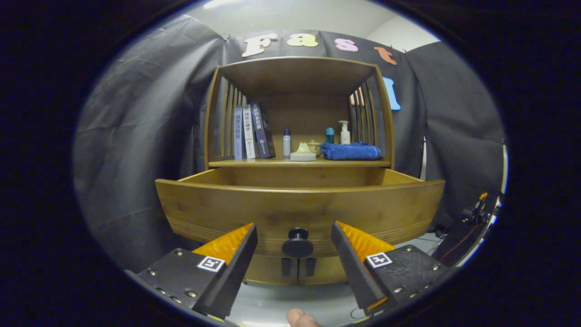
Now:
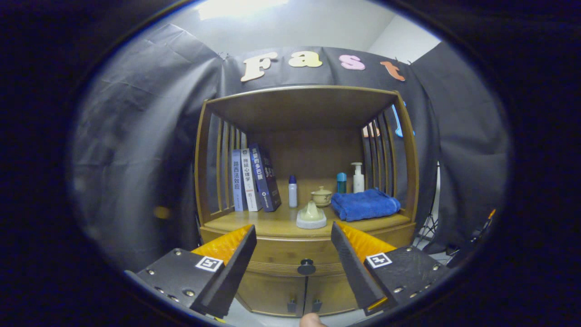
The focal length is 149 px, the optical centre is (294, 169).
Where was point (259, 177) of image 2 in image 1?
[258, 127]
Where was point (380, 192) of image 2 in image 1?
[363, 143]
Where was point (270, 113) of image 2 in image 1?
[271, 77]
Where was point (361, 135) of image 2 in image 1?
[348, 101]
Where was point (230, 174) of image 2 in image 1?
[232, 126]
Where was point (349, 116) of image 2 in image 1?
[337, 84]
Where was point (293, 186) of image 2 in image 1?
[287, 137]
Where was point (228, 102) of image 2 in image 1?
[235, 67]
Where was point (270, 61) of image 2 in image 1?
[270, 40]
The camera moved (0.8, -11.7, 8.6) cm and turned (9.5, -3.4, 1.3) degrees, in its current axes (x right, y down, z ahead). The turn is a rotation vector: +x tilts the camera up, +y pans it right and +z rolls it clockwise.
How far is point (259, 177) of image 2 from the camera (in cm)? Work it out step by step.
Match in image 1: (258, 127)
Lens distortion: too large to triangulate
Depth by eye ≈ 49.6 cm
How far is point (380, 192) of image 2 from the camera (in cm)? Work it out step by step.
Match in image 1: (363, 143)
Lens distortion: too large to triangulate
Depth by eye ≈ 41.3 cm
